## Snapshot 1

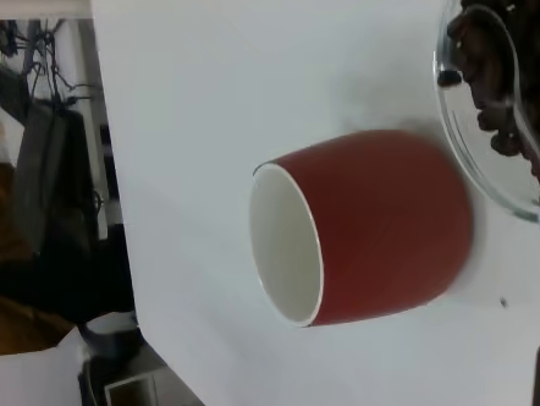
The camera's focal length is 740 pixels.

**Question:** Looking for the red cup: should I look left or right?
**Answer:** right

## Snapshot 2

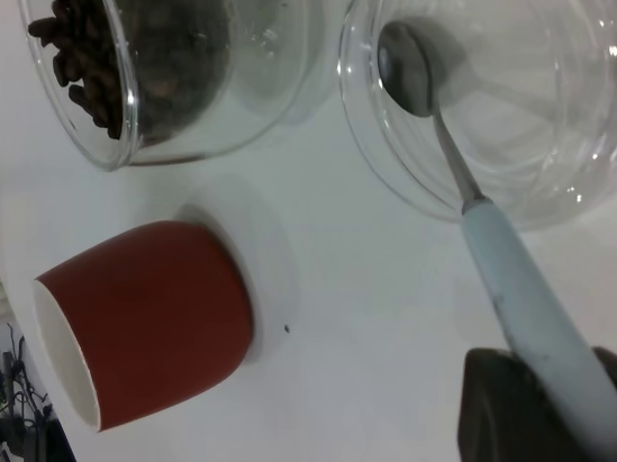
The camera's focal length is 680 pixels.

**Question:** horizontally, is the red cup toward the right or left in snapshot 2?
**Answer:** left

